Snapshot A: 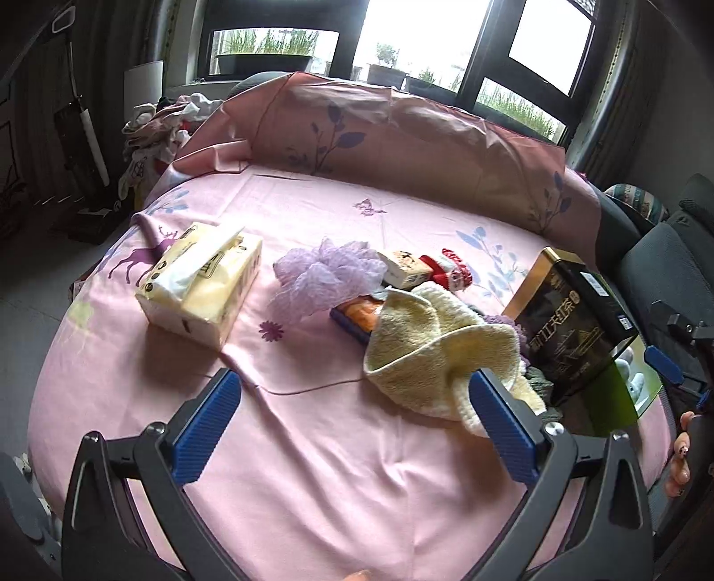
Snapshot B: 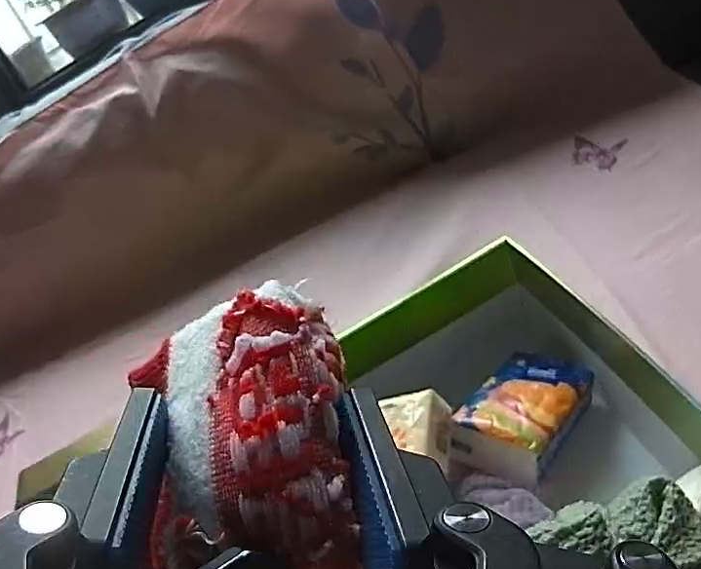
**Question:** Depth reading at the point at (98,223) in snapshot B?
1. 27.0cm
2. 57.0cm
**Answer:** 2

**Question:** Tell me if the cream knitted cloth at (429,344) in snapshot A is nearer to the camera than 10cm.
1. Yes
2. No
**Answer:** 2

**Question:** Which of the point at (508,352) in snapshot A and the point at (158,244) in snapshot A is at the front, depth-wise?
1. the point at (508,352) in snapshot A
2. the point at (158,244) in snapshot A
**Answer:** 1

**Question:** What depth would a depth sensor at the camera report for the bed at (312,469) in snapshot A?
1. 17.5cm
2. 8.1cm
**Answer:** 1

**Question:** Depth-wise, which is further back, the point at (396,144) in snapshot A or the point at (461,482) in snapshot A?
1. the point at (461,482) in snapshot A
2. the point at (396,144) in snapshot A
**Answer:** 2

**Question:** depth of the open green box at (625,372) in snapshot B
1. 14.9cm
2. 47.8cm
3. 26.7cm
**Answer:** 3

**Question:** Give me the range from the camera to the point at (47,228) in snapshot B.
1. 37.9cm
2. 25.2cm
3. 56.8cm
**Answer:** 3

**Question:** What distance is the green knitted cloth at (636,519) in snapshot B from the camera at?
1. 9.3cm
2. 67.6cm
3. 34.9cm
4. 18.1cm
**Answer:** 4

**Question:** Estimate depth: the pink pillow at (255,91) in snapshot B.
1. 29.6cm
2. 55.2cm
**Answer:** 2

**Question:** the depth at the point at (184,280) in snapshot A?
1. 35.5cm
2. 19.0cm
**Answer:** 2

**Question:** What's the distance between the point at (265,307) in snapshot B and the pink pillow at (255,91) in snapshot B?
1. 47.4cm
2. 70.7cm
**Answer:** 1

